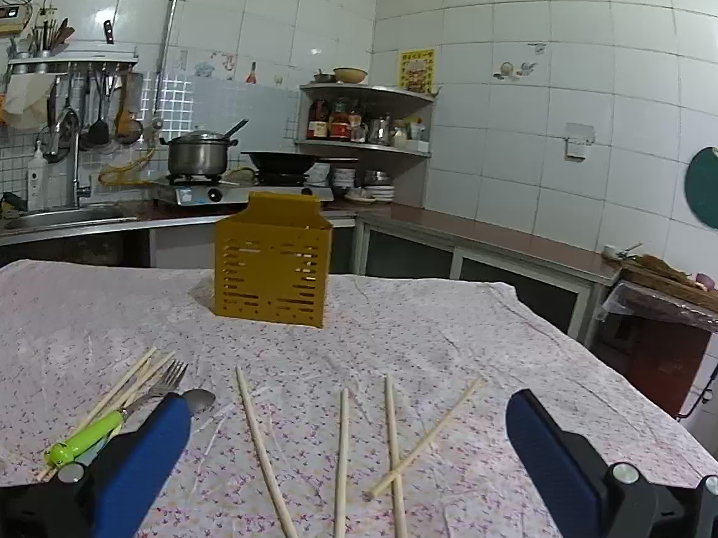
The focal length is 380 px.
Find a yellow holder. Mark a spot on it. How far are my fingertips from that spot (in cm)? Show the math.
Where the fingertips would meet: pixel (349, 386), depth ~ 12.9 cm
Yellow holder: pixel (272, 274), depth ~ 49.6 cm
Forward = object depth - fingertip depth = 49.6 - 12.9 = 36.7 cm
Right of the fingertips ~ -9.7 cm
Down from the fingertips ~ -4.5 cm
Total distance = sqrt(forward**2 + right**2 + down**2) = sqrt(36.7**2 + (-9.7)**2 + (-4.5)**2) = 38.2 cm
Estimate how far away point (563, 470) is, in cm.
6.9
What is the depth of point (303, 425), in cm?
31.5
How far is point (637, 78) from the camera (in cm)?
114.8
